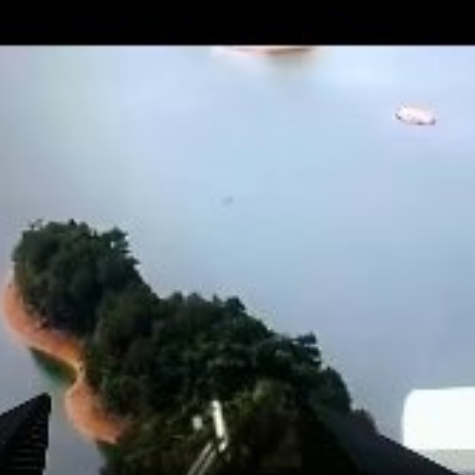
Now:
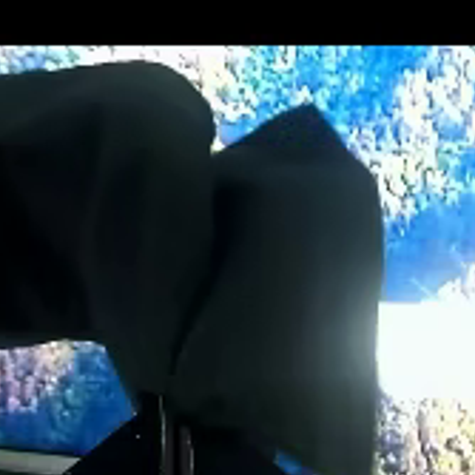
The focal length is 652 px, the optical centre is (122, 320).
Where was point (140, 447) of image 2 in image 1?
on the gripper
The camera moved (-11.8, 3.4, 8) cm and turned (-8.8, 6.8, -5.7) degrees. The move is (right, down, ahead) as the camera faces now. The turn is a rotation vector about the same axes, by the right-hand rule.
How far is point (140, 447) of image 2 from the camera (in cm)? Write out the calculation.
Same point in image 1: it moves with the camera, so can't triangulate
Depth by eye ≈ 12.9 cm
